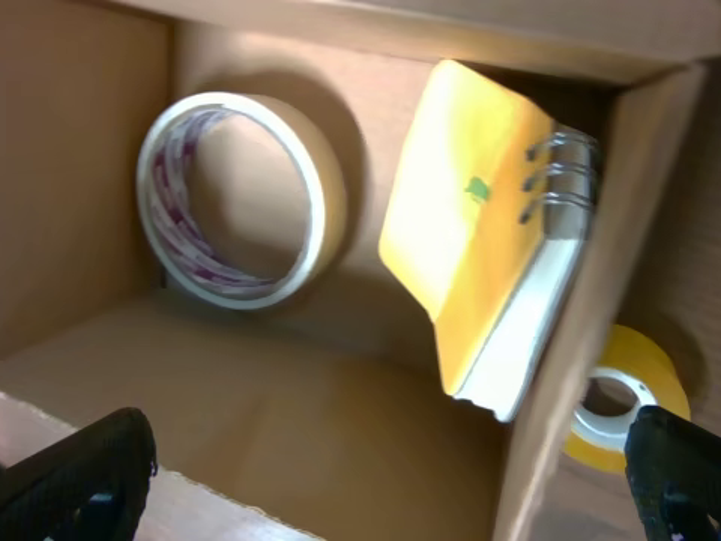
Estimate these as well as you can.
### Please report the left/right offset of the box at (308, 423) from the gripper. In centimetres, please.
2.9 centimetres to the left

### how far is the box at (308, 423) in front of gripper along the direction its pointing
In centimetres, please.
7.0 centimetres

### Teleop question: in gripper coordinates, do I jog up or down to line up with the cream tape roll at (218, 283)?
down

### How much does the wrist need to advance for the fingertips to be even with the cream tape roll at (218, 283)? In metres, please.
0.125 metres

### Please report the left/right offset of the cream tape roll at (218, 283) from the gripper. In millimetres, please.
76 millimetres to the left

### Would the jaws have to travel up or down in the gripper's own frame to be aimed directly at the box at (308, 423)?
down

